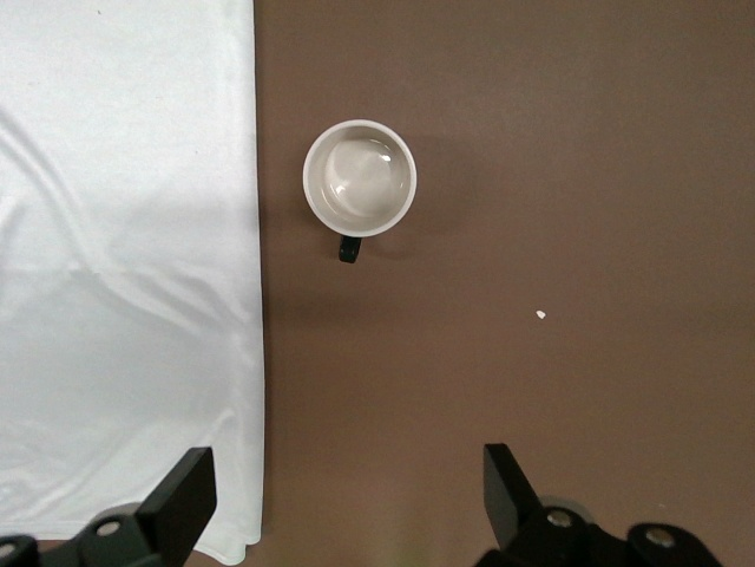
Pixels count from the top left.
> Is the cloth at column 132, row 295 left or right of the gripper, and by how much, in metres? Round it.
left: 0.26 m
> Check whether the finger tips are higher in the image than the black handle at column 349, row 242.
no
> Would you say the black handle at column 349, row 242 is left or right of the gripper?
left
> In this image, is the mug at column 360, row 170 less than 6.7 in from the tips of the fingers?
no
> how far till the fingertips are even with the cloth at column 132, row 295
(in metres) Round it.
approx. 0.35 m
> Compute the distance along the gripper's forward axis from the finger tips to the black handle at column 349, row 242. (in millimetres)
approx. 271 mm
